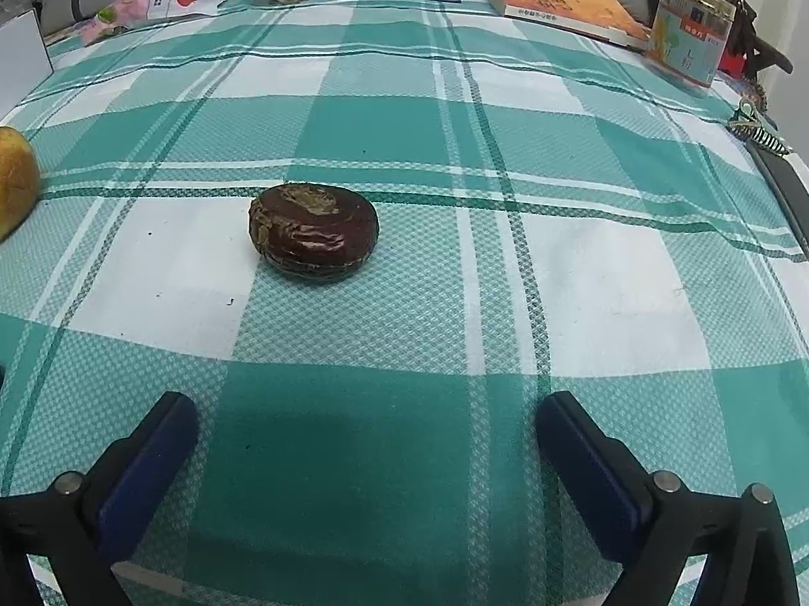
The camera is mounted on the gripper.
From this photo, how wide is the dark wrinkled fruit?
1.7 inches
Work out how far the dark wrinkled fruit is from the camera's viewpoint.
4.9 inches
